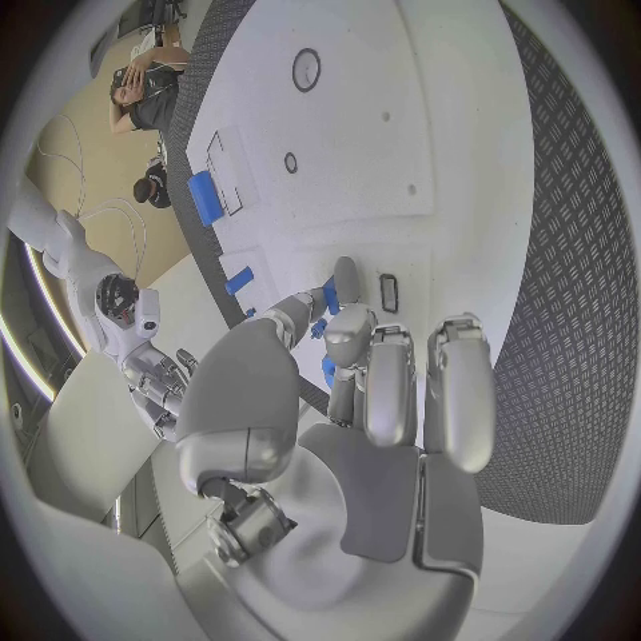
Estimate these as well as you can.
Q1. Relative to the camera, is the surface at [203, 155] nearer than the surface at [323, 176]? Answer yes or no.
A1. no

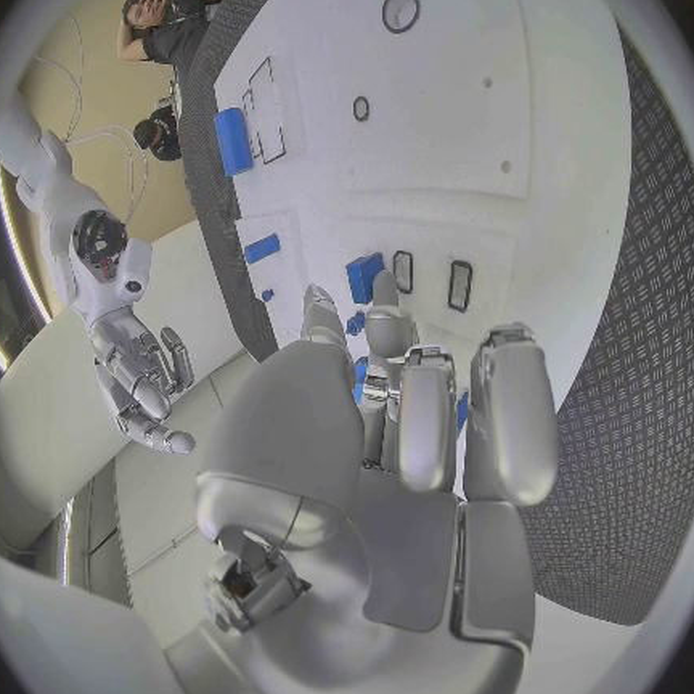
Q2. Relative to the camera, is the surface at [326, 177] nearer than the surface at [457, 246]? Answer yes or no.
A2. no

